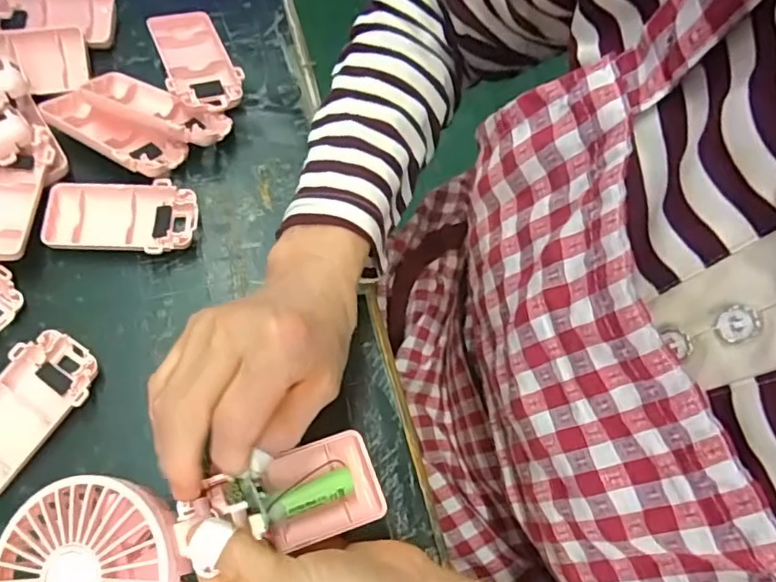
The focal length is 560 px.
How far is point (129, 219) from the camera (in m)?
0.362
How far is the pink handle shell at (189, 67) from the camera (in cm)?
40.7
